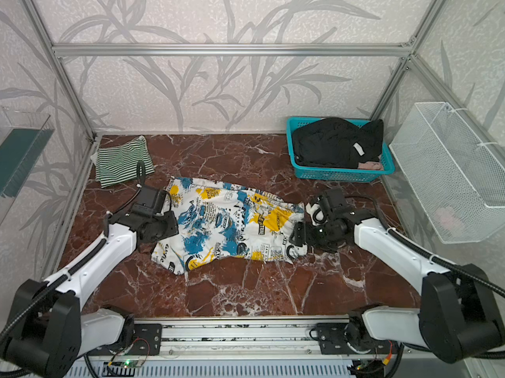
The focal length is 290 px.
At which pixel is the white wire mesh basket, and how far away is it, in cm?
(472, 195), 62.5 cm
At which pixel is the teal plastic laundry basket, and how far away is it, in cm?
(369, 171), 102.7 cm
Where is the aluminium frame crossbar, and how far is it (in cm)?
(59, 49), 95.7 cm
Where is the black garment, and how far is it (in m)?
(335, 143), 1.066 m
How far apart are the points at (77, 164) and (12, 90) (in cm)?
42.9
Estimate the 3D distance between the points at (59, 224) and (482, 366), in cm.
129.2
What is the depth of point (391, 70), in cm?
105.2
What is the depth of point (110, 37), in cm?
95.5
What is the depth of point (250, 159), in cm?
115.6
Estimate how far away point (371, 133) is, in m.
1.11
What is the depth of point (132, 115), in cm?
121.8
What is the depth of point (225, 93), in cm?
113.2
